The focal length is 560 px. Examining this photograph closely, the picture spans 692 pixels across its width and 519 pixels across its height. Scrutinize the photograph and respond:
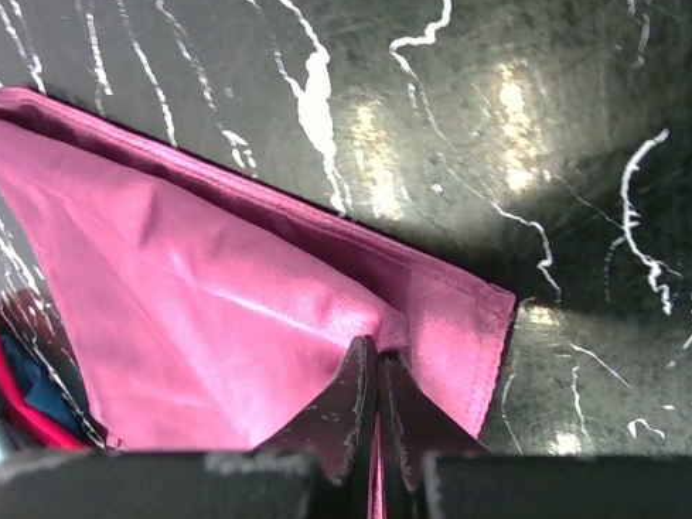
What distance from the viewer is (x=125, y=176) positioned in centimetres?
21.8

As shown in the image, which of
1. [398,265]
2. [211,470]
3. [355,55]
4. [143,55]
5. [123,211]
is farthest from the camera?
[123,211]

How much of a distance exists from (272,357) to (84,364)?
0.653 ft

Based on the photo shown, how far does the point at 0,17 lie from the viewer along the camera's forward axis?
0.233 meters

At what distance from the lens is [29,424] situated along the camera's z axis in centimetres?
43.4

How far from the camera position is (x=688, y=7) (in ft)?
0.301

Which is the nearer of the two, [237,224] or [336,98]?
[336,98]

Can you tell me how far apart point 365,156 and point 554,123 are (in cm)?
5.2

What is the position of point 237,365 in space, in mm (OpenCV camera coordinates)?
(-46, 45, 237)

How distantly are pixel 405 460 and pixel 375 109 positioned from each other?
0.311 ft

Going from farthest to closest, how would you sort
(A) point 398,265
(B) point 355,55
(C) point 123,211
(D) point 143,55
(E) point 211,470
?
(C) point 123,211 > (D) point 143,55 > (A) point 398,265 > (B) point 355,55 > (E) point 211,470

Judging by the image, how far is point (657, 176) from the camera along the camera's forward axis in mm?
106

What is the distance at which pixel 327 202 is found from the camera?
0.167 metres

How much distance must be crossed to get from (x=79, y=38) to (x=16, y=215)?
0.424 ft

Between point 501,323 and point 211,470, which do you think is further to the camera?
point 501,323

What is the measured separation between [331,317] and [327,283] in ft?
0.035

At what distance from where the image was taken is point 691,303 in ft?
0.371

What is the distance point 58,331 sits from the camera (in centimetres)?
37.5

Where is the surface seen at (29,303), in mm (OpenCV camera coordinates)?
(-214, 30, 386)

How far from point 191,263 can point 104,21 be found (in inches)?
3.38

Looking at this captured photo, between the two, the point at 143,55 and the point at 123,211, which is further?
the point at 123,211

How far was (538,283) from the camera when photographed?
134mm

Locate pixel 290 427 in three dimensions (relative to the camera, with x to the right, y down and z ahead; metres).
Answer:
(-0.009, 0.027, 0.088)
